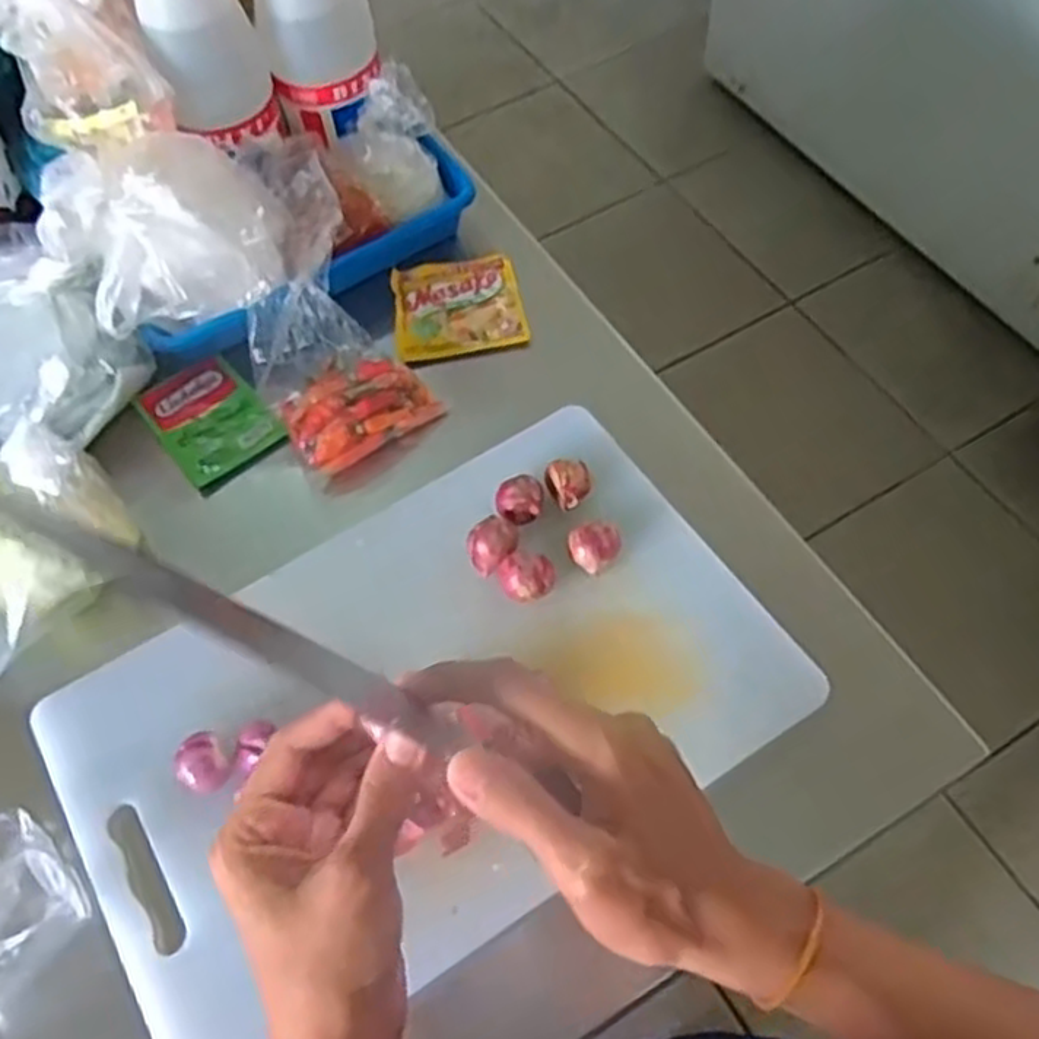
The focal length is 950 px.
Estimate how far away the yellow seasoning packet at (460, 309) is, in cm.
63.9
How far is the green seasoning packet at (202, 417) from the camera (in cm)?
60.2
